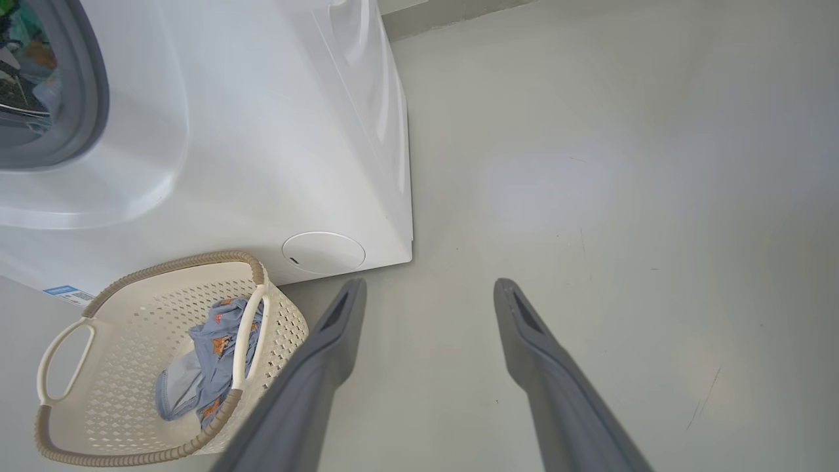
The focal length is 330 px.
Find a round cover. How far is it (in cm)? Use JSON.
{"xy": [323, 253], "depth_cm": 42.0}
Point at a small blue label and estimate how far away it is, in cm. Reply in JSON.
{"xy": [65, 293], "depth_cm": 47.7}
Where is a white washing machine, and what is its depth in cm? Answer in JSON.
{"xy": [261, 131], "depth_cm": 26.4}
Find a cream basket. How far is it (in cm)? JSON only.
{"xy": [164, 269], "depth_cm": 41.4}
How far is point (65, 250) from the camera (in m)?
0.383
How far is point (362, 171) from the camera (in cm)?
30.9
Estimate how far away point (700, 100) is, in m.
0.506
